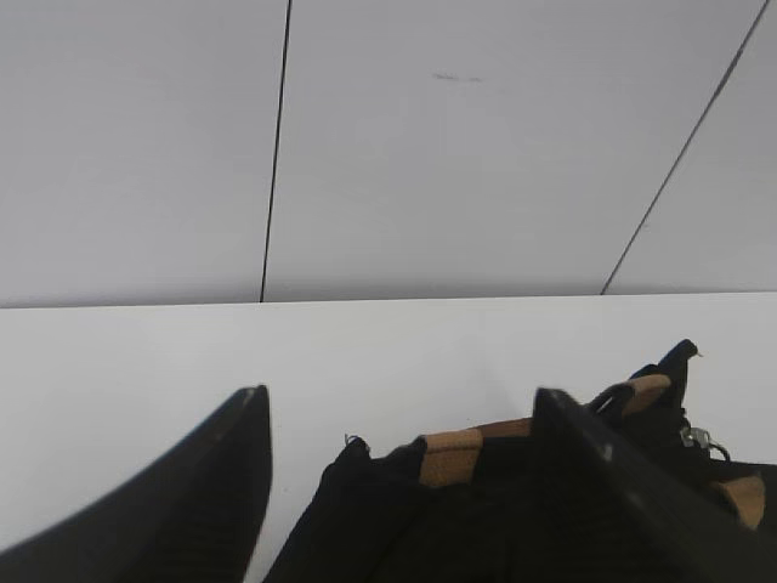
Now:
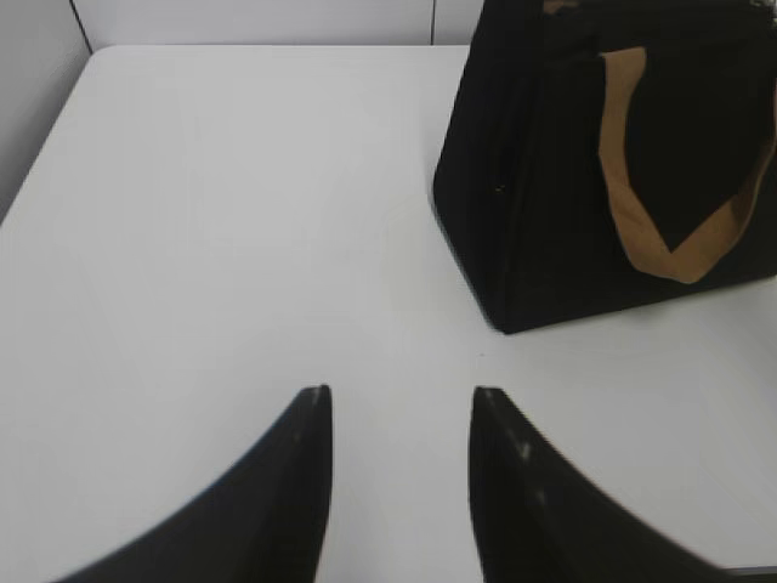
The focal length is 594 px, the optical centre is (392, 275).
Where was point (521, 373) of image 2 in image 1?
out of view
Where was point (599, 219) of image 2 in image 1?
out of view
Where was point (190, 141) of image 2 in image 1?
out of view
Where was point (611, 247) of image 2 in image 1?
out of view
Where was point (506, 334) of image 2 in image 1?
out of view
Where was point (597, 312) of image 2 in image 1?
out of view
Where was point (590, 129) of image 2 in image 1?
out of view
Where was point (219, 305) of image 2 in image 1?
out of view
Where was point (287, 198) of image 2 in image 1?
out of view
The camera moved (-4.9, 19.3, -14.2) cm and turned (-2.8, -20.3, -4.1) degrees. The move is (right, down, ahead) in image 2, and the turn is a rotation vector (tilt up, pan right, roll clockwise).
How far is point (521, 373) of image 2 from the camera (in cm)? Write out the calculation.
In image 1: out of view, so can't triangulate
Depth ≈ 37.1 cm
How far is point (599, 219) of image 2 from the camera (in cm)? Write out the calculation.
In image 1: out of view, so can't triangulate
Depth ≈ 35.4 cm
